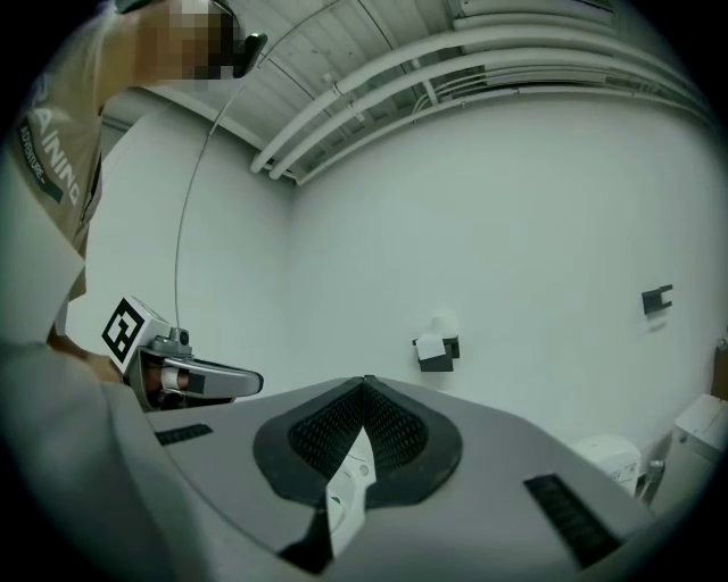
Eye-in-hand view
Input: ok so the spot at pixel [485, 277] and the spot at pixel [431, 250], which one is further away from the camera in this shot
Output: the spot at pixel [431, 250]
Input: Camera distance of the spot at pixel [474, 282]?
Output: 25.7 inches
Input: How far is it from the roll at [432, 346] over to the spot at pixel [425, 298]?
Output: 9.0 inches
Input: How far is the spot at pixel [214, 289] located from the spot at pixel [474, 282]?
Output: 56.5 inches
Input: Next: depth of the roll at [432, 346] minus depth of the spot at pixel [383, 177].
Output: -15.4 inches
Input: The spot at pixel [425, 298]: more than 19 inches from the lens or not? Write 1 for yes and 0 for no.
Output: 1
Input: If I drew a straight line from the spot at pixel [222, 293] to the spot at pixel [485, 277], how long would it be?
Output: 57.1 inches
